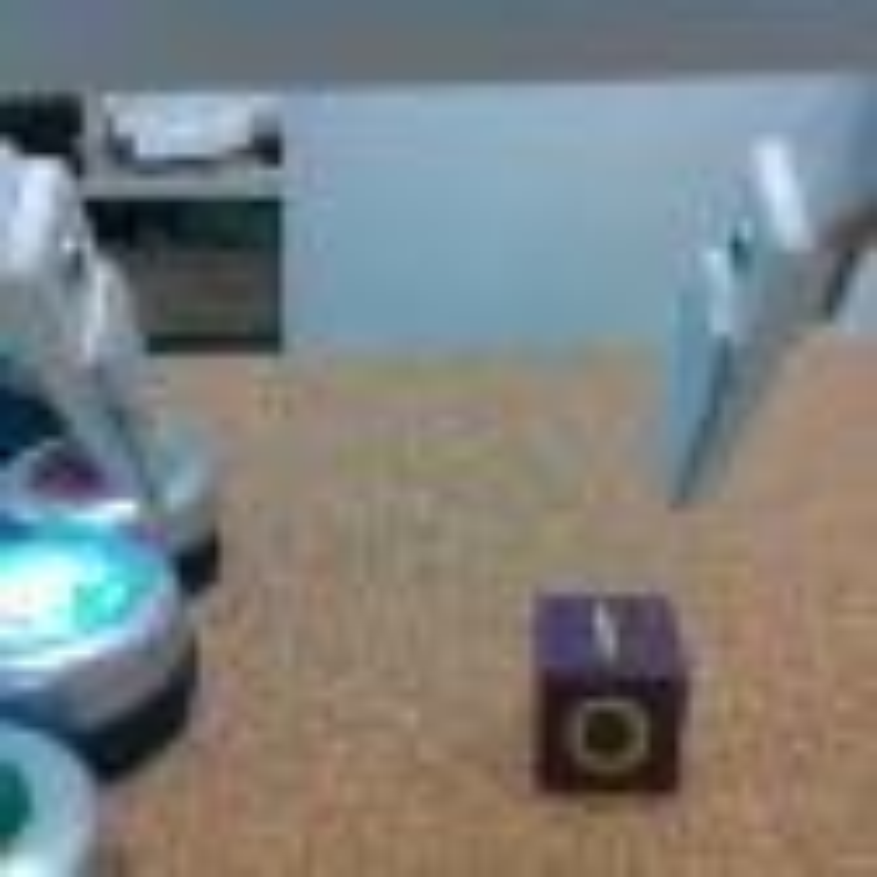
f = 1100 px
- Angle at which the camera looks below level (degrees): 24 deg
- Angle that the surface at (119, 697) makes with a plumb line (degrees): 1 deg
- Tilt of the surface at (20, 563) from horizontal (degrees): 7 deg
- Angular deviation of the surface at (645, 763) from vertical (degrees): 1 deg
